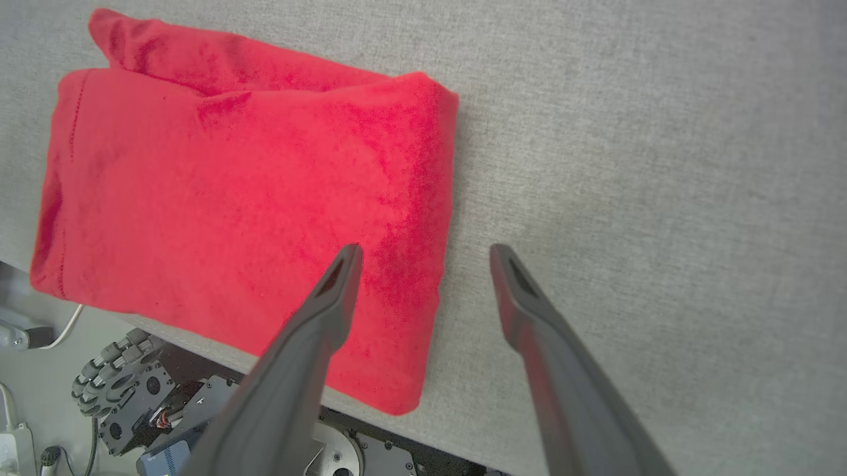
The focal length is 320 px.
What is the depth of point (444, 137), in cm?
14.0
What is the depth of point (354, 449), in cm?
39.3
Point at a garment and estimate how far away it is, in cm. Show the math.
Pixel: (245, 156)
Opposite edges: (219, 340), (279, 48)
Apparent size = √((279 − 219)² + (340 − 48)²) = 298 px
True size ≈ 15.8 cm
Depth = focal length × true size / apparent size = 320 × 15.8 / 298 = 17.0 cm
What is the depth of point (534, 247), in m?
0.15
